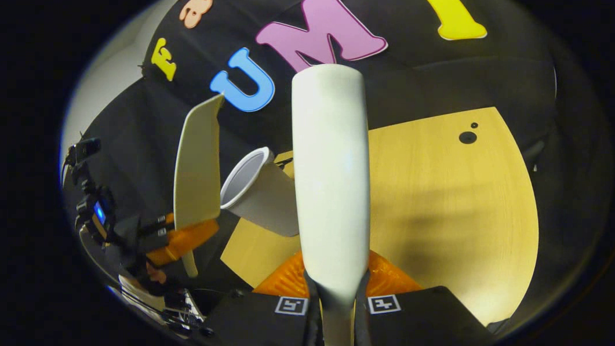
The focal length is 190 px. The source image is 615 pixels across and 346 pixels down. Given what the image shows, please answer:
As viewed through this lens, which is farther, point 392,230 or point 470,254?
point 392,230

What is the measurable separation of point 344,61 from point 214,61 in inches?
21.99

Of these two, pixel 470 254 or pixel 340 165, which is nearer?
pixel 340 165

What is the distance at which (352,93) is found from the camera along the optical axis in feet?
0.253

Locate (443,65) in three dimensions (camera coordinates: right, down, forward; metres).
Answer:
(0.371, -0.356, 0.334)

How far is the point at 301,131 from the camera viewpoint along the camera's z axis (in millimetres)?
83

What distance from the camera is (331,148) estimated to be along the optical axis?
77 millimetres

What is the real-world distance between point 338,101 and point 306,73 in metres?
0.024

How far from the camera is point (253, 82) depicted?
66.3cm

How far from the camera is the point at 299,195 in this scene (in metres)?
0.088

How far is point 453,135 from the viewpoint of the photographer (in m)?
0.398

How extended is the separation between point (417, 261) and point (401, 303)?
0.321m

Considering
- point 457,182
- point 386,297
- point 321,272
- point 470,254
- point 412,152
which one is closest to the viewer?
point 386,297

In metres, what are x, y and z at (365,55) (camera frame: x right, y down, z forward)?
(0.155, -0.391, 0.422)

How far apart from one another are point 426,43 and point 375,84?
0.779ft

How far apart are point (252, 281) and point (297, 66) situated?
87.5cm

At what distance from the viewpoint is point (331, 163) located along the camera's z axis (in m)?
0.078

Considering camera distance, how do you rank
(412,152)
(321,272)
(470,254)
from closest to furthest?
(321,272), (470,254), (412,152)

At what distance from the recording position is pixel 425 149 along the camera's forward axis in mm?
445

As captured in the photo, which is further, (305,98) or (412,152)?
(412,152)

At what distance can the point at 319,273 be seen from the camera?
8.6cm

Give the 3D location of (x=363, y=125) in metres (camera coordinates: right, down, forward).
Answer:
(0.025, -0.025, 0.080)

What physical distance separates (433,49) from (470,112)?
0.266m
